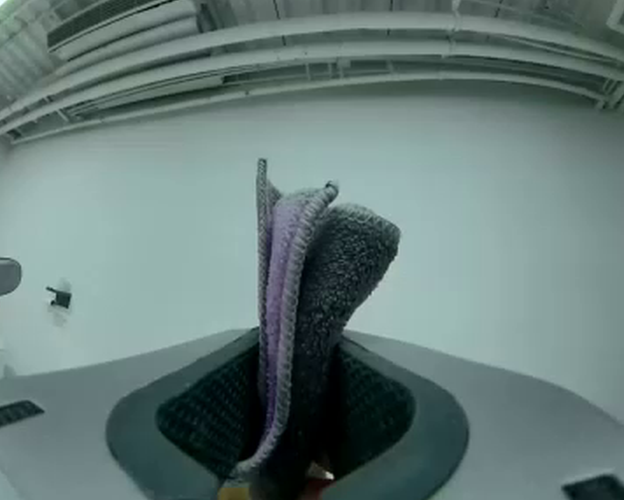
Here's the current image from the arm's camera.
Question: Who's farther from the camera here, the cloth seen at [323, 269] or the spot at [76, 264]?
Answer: The spot at [76, 264], I'd say.

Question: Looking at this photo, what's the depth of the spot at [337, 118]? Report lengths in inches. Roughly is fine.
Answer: That's 57 inches.

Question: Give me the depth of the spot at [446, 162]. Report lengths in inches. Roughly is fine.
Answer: 51 inches or so.

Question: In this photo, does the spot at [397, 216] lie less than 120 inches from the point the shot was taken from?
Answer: yes

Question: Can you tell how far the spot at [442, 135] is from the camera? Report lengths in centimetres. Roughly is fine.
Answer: 134 centimetres or so.

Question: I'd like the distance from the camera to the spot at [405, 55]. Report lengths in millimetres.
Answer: The camera is 1259 millimetres from the spot at [405, 55].

